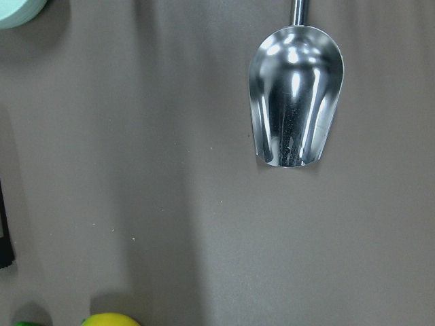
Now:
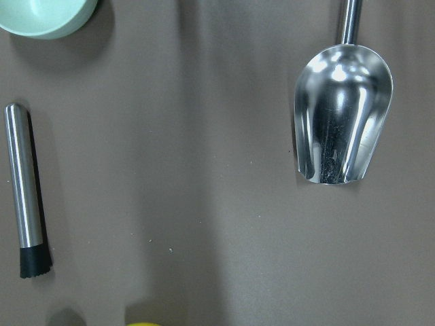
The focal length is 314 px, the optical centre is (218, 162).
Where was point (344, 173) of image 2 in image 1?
[302, 155]
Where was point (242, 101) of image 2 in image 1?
[201, 87]
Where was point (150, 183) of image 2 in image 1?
[111, 172]
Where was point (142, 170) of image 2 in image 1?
[102, 160]
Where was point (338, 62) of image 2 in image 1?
[292, 44]
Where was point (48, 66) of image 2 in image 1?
[4, 56]
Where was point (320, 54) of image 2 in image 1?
[272, 36]
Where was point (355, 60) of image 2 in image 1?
[308, 42]
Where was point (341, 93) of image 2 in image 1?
[296, 76]
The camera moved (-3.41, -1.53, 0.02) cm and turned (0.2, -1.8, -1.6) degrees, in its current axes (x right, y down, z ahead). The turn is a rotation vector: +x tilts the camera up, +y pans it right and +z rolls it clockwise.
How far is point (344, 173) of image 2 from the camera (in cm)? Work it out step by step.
Match in image 1: (302, 155)
Lens distortion: small
Corrected for the turn = (302, 155) rotated by (-0.2, 1.8, 1.6) degrees = (313, 159)
Shift in x = 313 - 344 = -31 px
Pixels from centre = 313 - 218 = 95 px
Depth = (focal length * move right - pixels from centre * move ahead) / shift = (314 * (-3.41) - 95 * 0.02) / (-31) = (-1070.74 - 1.9) / (-31) = -1072.64 / (-31) = 34.6 cm
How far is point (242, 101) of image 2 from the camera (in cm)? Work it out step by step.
Match in image 1: (201, 87)
Lens distortion: small
Corrected for the turn = (201, 87) rotated by (-0.2, 1.8, 1.6) degrees = (213, 88)
Shift in x = 213 - 242 = -29 px
Pixels from centre = 213 - 218 = -5 px
Depth = (focal length * move right - pixels from centre * move ahead) / shift = (314 * (-3.41) - (-5) * 0.02) / (-29) = (-1070.74 - (-0.1)) / (-29) = -1070.64 / (-29) = 36.9 cm
